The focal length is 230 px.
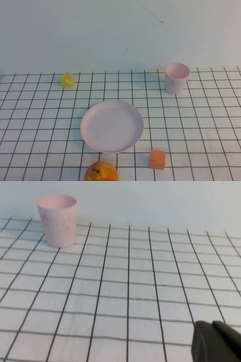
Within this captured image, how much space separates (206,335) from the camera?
0.096 meters

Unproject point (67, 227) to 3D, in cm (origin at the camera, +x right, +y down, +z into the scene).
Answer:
(-9.5, -8.9, 42.8)

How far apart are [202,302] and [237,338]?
11.06 inches

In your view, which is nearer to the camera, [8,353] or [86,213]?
[8,353]

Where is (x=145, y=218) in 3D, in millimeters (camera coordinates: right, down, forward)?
(65, -127, 519)

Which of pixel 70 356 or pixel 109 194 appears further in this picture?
pixel 109 194

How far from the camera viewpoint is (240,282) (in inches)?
15.94

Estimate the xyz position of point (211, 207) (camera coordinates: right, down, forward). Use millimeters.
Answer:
(204, -144, 498)

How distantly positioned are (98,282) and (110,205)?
0.208 metres

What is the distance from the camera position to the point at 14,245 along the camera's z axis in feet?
1.439

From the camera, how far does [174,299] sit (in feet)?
1.185

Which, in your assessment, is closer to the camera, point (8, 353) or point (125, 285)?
point (8, 353)

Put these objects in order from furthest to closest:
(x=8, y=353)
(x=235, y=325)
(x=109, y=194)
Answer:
1. (x=109, y=194)
2. (x=235, y=325)
3. (x=8, y=353)

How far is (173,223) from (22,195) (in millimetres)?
346

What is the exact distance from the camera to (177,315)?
13.23 inches

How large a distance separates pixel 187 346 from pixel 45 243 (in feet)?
1.048

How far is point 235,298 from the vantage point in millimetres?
373

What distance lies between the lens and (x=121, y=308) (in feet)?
1.110

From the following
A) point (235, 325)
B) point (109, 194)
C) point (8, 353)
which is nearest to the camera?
point (8, 353)

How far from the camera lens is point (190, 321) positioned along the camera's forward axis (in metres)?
0.330

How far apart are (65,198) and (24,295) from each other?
0.771 feet

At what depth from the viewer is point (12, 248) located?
16.95 inches

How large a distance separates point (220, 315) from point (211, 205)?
0.263 m
